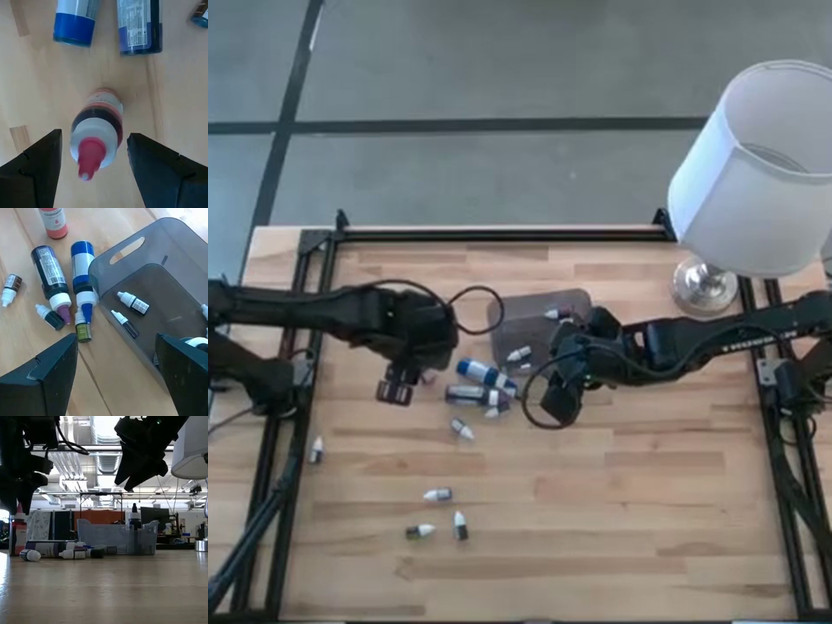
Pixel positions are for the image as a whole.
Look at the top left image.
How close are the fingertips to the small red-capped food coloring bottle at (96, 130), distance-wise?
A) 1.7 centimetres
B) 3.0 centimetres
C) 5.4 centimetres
A
